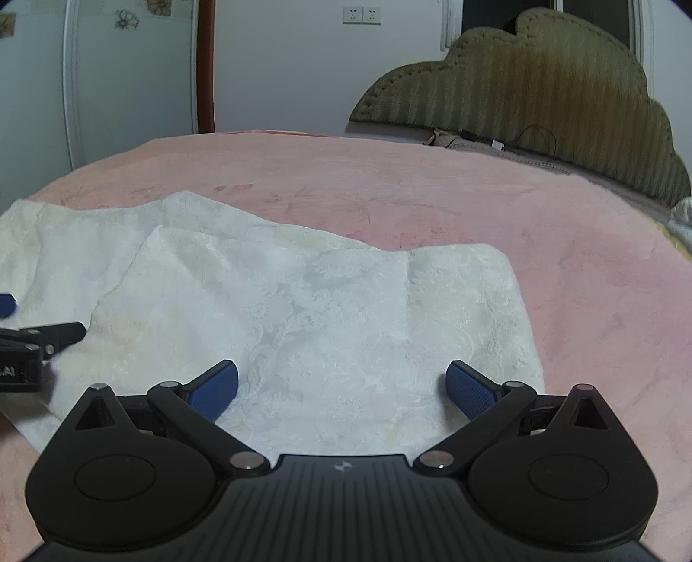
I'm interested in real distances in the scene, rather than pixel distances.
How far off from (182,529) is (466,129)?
1.548 metres

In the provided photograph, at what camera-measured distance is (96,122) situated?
2.747 feet

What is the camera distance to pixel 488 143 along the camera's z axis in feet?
3.842

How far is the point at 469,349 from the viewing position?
149 millimetres

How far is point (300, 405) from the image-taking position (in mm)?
127

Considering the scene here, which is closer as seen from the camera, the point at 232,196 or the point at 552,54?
the point at 232,196

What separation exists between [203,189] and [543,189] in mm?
533

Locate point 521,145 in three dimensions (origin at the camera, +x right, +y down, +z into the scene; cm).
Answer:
(79.9, -67.7, 120.1)

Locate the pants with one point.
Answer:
(346, 311)

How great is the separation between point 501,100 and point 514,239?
4.179 ft

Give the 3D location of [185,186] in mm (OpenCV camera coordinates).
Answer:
(-211, -138, 365)

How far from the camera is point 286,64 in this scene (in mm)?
1307

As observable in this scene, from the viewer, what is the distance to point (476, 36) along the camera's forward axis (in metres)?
1.003

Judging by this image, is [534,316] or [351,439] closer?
[351,439]

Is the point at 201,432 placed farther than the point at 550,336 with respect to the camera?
No

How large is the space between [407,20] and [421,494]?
1.678m

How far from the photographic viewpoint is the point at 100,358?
0.385 ft

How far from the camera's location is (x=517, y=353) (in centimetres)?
14.3
